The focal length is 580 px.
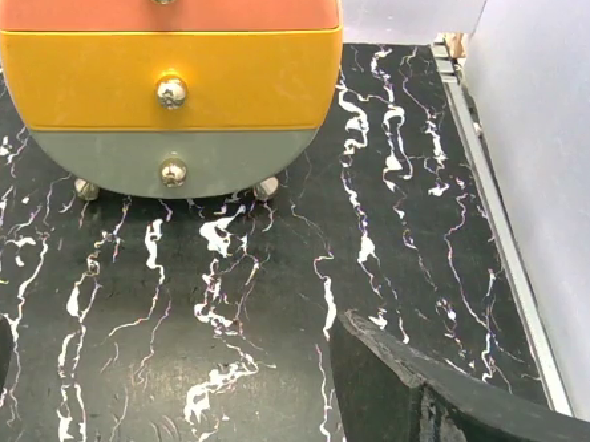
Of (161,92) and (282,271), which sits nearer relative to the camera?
(161,92)

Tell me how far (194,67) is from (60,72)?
3.53 inches

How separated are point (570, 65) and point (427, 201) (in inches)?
6.02

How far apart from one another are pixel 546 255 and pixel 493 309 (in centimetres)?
8.6

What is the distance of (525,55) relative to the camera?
590 millimetres

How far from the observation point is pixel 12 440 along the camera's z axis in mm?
349

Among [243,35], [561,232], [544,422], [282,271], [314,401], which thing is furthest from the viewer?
[561,232]

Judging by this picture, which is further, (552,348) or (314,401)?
(552,348)

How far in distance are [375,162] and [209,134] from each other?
196mm

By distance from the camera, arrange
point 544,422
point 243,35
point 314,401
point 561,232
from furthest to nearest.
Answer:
point 561,232
point 314,401
point 243,35
point 544,422

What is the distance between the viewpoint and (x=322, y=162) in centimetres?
55.6

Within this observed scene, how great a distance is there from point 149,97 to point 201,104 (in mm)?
36

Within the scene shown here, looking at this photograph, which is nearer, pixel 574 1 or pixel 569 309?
pixel 569 309

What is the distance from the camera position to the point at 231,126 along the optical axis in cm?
42.1

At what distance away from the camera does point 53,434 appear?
0.36 metres

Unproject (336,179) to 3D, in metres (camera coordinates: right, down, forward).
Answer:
(0.035, -0.037, 0.543)

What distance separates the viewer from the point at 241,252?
18.74 inches

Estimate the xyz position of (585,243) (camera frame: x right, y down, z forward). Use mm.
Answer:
(217, 18, 479)

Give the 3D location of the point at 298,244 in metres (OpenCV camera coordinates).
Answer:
(0.001, 0.020, 0.488)

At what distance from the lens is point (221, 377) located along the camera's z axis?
0.40 metres

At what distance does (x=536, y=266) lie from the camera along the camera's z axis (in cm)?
53.2

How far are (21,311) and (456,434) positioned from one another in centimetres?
40.3

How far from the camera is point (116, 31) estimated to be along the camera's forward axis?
0.35 m
